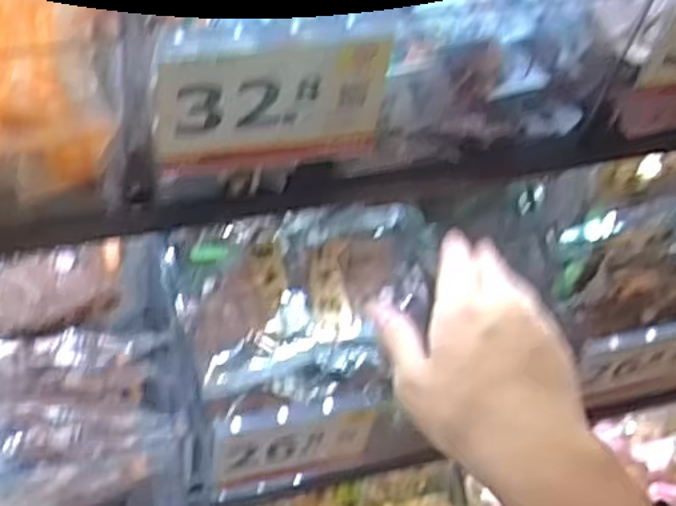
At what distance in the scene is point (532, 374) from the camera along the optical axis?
42.6 centimetres

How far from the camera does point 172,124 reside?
0.343 meters

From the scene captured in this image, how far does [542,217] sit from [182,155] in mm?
292

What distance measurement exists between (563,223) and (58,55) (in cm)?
34.5

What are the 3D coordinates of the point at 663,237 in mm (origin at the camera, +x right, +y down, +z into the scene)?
(203, -10, 572)

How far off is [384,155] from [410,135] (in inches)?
0.58

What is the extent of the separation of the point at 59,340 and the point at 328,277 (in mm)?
167

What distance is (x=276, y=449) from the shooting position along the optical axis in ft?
1.661

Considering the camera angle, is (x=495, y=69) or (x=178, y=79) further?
(x=495, y=69)

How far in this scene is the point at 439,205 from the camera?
0.714m

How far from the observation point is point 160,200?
1.264 ft

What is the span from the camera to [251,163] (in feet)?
1.237

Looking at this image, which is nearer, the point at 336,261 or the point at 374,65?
the point at 374,65

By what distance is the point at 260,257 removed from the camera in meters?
0.556

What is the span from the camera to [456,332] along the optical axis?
0.449 metres

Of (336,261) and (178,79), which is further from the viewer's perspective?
(336,261)

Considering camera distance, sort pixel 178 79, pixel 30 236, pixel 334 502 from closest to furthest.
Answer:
pixel 178 79 < pixel 30 236 < pixel 334 502

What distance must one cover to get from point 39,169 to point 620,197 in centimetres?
35.5

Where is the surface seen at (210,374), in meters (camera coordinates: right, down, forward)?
(-0.075, 0.072, 0.525)

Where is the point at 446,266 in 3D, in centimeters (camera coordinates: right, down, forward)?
(6.0, 0.8, 50.6)

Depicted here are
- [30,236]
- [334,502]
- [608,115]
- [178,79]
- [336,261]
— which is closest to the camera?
[178,79]

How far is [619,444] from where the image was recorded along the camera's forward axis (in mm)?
750

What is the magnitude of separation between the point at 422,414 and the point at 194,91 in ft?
0.655
